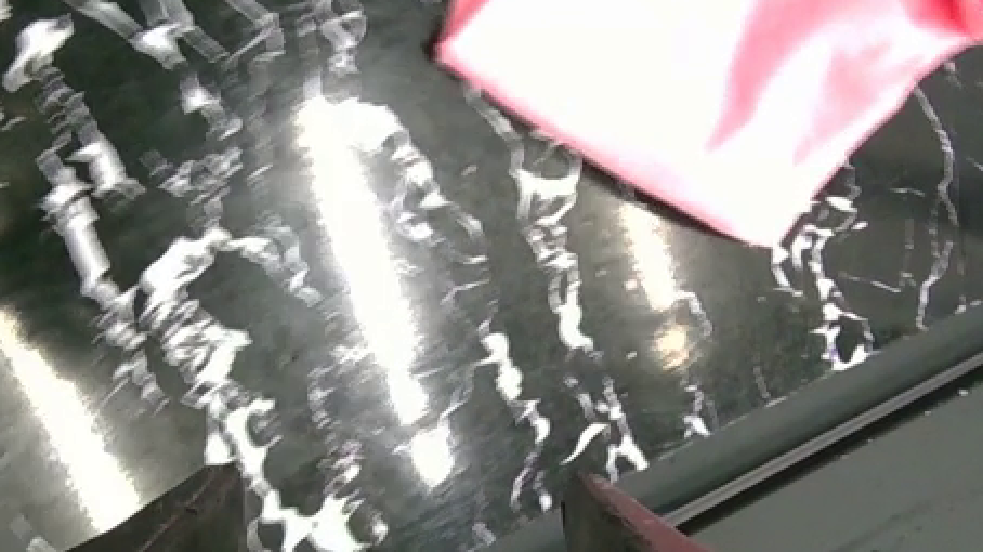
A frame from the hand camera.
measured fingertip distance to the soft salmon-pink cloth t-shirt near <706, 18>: 10.0in
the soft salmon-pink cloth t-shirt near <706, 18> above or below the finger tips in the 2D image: above
